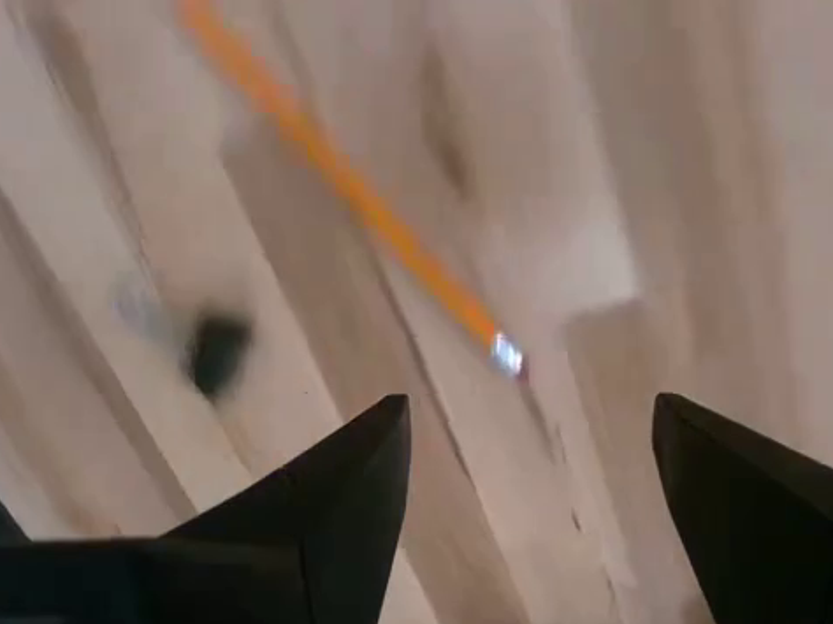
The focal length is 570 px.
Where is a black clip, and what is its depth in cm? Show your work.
Location: (217, 352)
Opposite edges: (191, 347), (239, 363)
Span in pixels = √((239 - 191)² + (363 - 347)²) = 51 px
Real span ≈ 2.1 cm
Distance from the camera = focal length · real span / span in pixels = 570 · 2.1 / 51 = 23.5 cm
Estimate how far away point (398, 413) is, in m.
0.095
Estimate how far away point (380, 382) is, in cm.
22.9
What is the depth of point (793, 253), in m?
0.200
